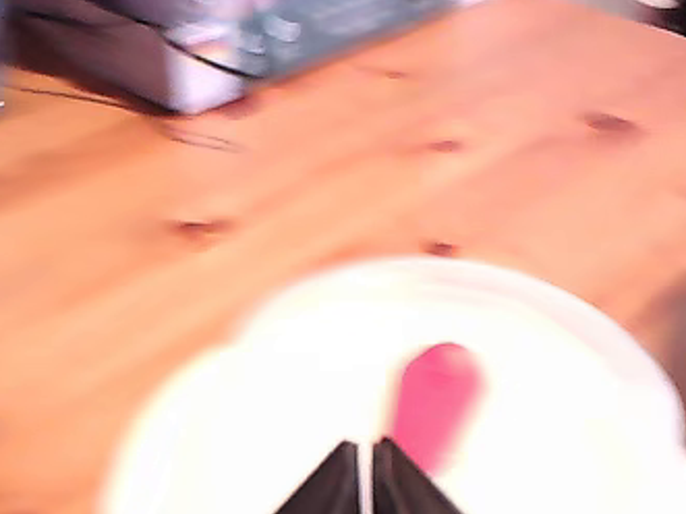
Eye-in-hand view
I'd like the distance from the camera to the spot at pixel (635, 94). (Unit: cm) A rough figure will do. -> 63 cm
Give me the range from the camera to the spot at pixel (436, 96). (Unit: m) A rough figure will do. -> 0.62 m
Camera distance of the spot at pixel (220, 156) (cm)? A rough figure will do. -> 55 cm
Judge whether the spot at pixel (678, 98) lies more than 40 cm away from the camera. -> Yep
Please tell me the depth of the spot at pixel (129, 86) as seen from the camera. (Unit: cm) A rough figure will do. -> 61 cm
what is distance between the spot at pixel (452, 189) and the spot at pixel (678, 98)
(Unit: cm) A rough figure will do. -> 20 cm
